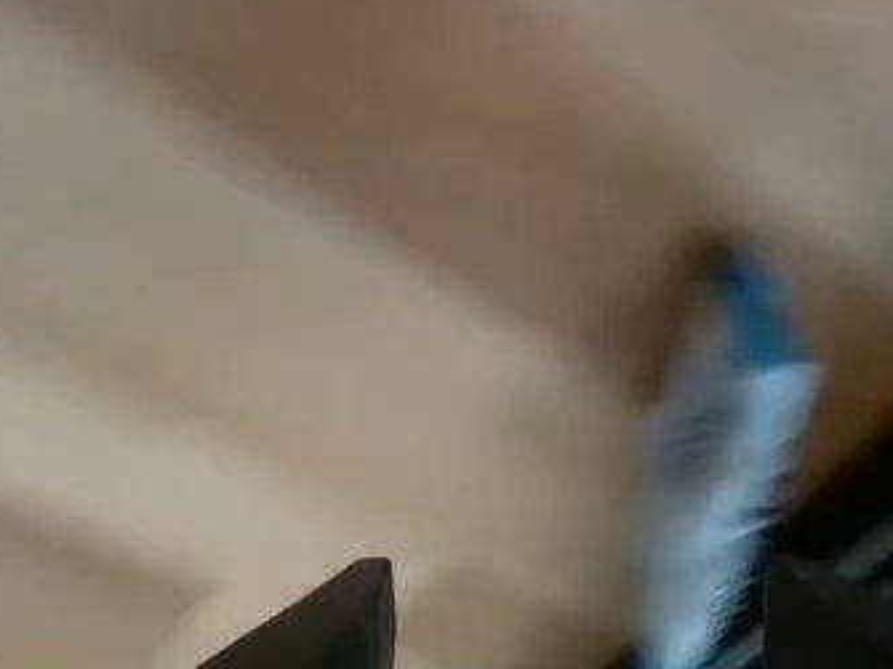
| end effector advance needed to reach the blurred blue-and-white strip near 723,473 (centimeters) | 4 |
